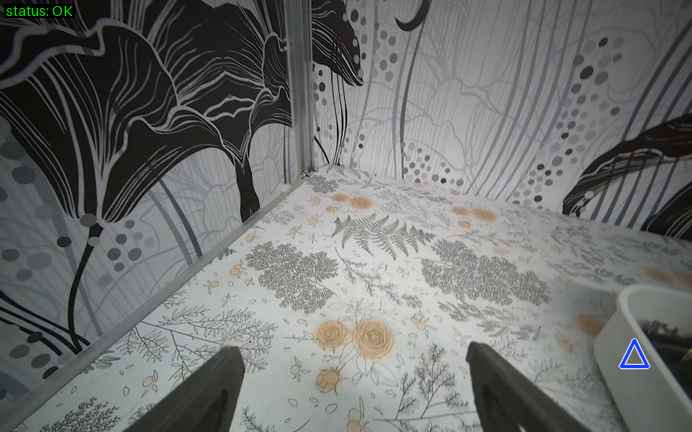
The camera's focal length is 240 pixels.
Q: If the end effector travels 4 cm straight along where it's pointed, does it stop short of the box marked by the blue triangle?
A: yes
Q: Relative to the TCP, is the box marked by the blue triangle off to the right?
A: yes
